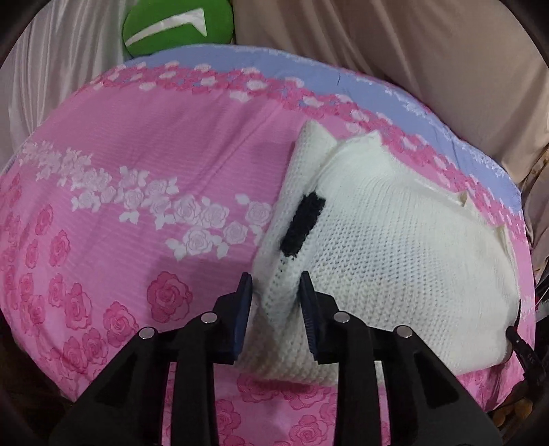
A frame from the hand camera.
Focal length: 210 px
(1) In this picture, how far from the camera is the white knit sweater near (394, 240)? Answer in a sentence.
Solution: In camera coordinates, the white knit sweater near (394, 240) has a depth of 15.6 centimetres.
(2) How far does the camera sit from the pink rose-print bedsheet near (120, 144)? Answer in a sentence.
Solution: Looking through the camera, the pink rose-print bedsheet near (120, 144) is about 19.4 centimetres away.
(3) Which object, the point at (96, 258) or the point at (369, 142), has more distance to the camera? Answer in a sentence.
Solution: As for the point at (96, 258) and the point at (369, 142), the farther away is the point at (369, 142).
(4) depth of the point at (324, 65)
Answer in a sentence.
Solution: Looking through the camera, the point at (324, 65) is about 38.8 centimetres away.
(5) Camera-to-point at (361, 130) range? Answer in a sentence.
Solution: From the lens, the point at (361, 130) is about 29.1 centimetres away.
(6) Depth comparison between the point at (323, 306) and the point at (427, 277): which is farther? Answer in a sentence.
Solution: Out of the point at (323, 306) and the point at (427, 277), the one further from the camera is the point at (427, 277).
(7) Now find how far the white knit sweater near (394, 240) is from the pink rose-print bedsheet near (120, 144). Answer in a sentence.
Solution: Measured point to point, the pink rose-print bedsheet near (120, 144) and the white knit sweater near (394, 240) are 31.3 centimetres apart.
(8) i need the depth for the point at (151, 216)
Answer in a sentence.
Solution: As far as I can tell, the point at (151, 216) is 16.0 centimetres from the camera.
